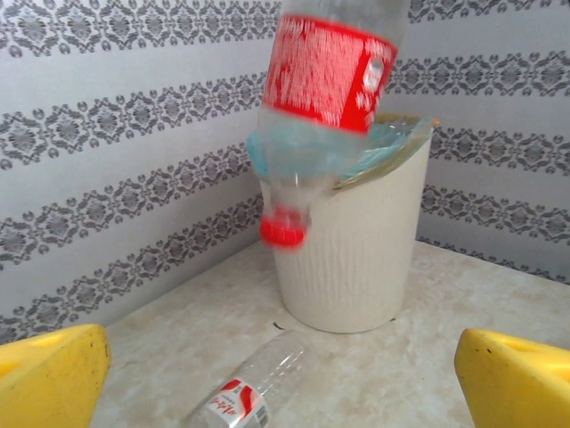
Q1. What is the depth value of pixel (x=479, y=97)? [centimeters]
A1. 65.6 centimeters

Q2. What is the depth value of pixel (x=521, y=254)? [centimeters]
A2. 70.9 centimeters

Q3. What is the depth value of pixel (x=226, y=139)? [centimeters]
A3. 73.5 centimeters

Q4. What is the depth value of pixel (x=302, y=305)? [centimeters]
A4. 56.1 centimeters

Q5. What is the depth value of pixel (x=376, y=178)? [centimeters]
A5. 42.1 centimeters

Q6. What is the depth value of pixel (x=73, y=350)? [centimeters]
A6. 7.9 centimeters

